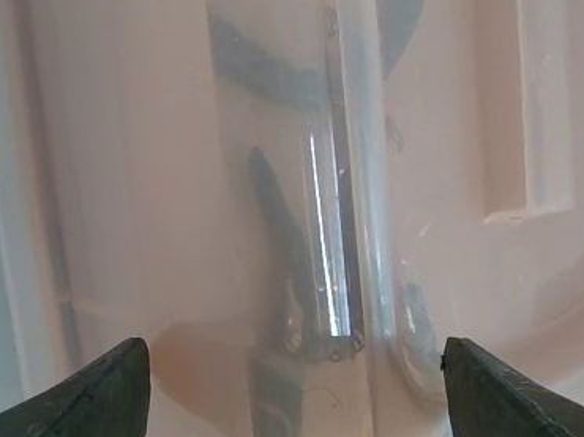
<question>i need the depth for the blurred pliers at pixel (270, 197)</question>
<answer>roughly 0.155 m</answer>
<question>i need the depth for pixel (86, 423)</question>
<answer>roughly 0.102 m</answer>
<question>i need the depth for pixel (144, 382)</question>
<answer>roughly 0.141 m</answer>
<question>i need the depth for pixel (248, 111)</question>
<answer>roughly 0.153 m</answer>
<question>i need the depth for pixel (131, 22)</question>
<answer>roughly 0.155 m</answer>
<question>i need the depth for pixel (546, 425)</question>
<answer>roughly 0.087 m</answer>
